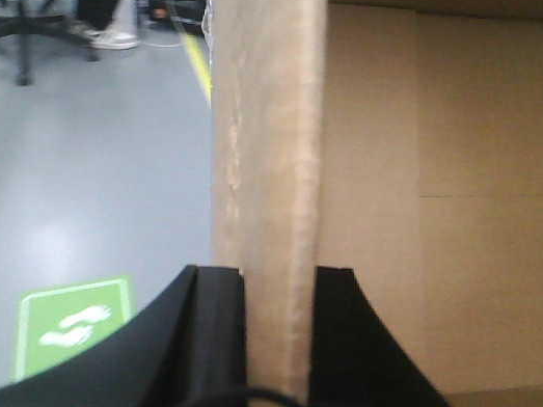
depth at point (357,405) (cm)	7.1
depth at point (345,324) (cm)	9.0
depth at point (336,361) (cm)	8.1
